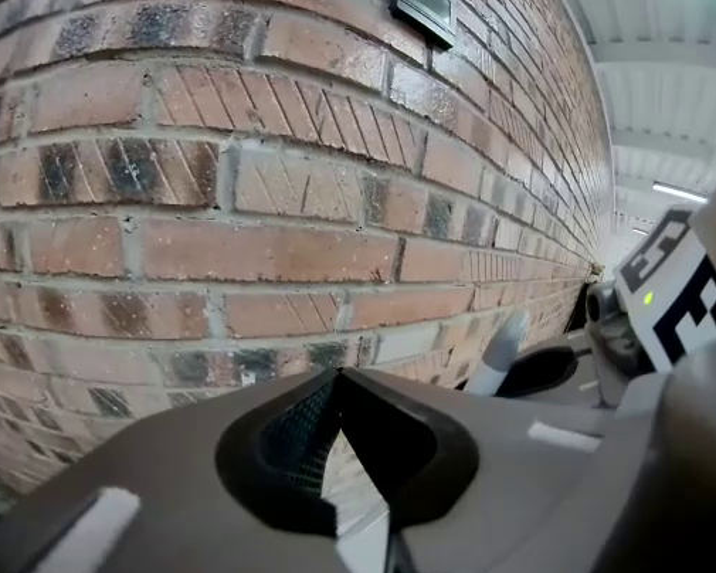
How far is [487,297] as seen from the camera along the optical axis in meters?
0.384

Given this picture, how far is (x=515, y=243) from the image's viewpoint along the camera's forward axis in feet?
1.235

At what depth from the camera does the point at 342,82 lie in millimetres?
137

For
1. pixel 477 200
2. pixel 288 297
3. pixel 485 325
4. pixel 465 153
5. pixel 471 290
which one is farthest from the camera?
pixel 485 325

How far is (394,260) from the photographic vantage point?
0.775ft

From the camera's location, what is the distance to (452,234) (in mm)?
269

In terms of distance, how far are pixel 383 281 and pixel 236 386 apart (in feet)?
0.656

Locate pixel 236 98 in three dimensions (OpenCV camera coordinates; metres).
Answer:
(-0.087, -0.138, 0.107)

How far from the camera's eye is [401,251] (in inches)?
9.30

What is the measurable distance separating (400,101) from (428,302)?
246 millimetres

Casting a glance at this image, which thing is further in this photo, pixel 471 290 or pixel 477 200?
pixel 471 290

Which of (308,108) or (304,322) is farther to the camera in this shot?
(304,322)

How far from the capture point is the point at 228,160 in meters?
0.125

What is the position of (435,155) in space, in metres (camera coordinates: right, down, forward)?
(0.090, -0.145, 0.210)

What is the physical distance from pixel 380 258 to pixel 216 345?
0.186m

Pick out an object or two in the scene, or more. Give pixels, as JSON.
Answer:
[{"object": "broom handle", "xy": [501, 358]}]

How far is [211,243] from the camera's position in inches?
5.58

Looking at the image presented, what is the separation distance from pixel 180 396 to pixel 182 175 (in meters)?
0.220
